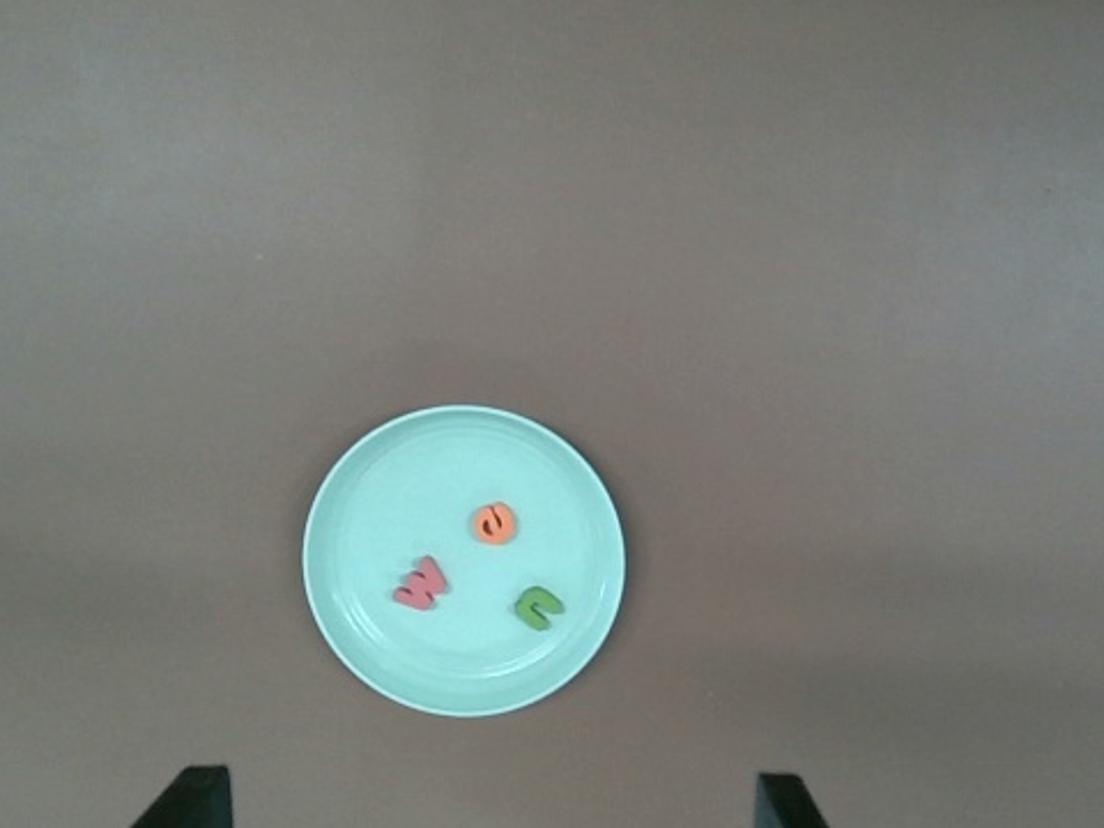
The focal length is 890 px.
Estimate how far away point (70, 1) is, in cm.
51.7
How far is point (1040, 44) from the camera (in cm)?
51.3
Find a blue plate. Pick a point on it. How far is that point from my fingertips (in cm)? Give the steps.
Where the fingertips would meet: pixel (501, 792), depth ≈ 16.4 cm
Blue plate: pixel (403, 497), depth ≈ 55.8 cm
Forward = object depth - fingertip depth = 55.8 - 16.4 = 39.4 cm
Right of the fingertips ≈ -8.7 cm
Down from the fingertips ≈ -4.1 cm
Total distance = sqrt(forward^2 + right^2 + down^2) = sqrt(39.4^2 + (-8.7)^2 + (-4.1)^2) = 40.6 cm
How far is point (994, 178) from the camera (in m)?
0.526
